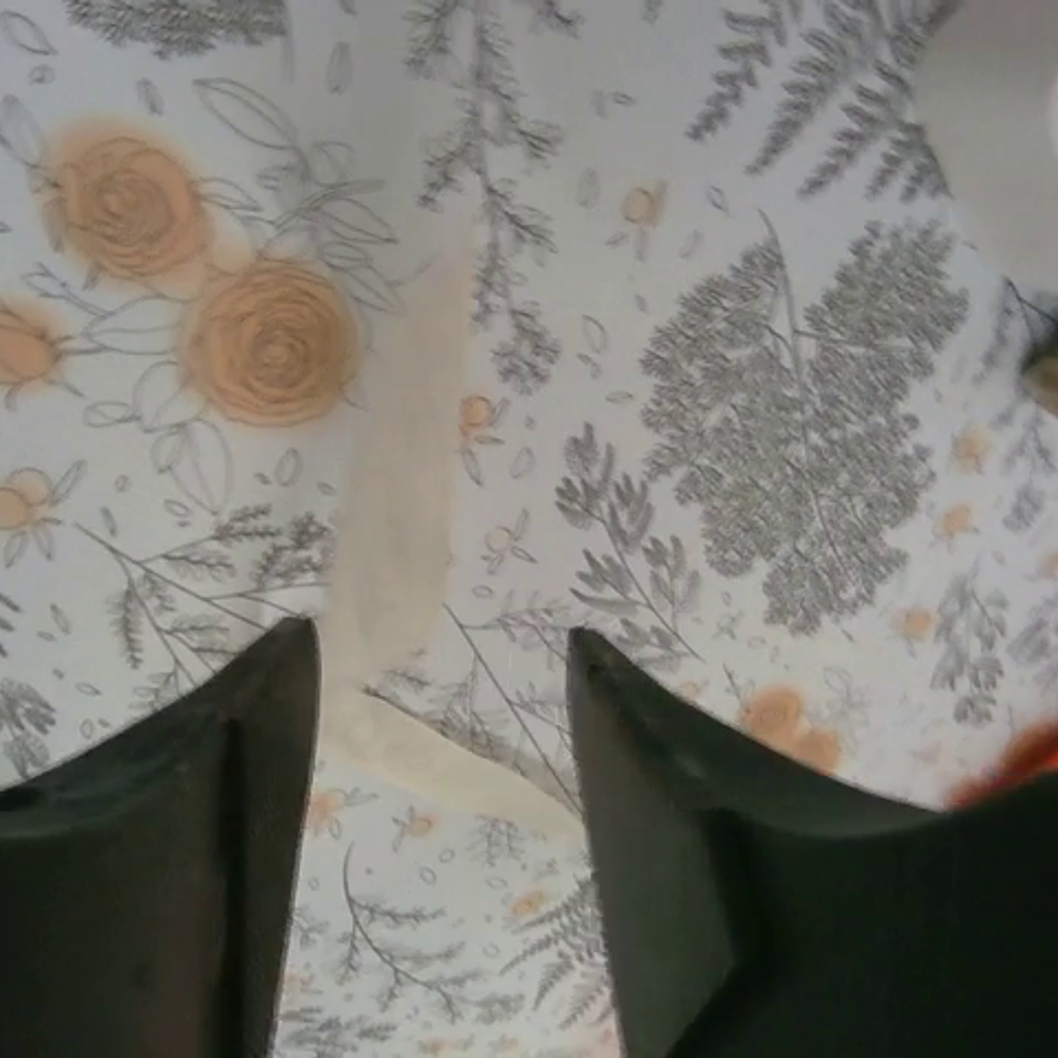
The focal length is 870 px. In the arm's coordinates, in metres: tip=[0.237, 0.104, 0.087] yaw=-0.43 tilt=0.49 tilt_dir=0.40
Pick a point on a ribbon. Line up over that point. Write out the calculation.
Ribbon: pixel (400, 463)
Spot straight below the gripper: (333, 455)
Gap right in the image ≈ 0.017 m
Gap up in the image ≈ -0.005 m
Image right, in the arm's axes = (cos(yaw), sin(yaw)) = (cos(-0.43), sin(-0.43)) = (0.909, -0.417)
Image up, in the arm's axes = (-sin(yaw), cos(yaw)) = (0.417, 0.909)
Move = gap right · image right + gap up · image up = 0.017 · (0.909, -0.417) + (-0.005) · (0.417, 0.909) = (0.013, -0.012) m
Target = tip + move = (0.237, 0.104) + (0.013, -0.012) = (0.250, 0.092) m
Length of the move = √(0.013² + (-0.012)²) = 0.018 m
Lined up to begin with (within 0.02 m)? 0.018 < 0.02, so yes
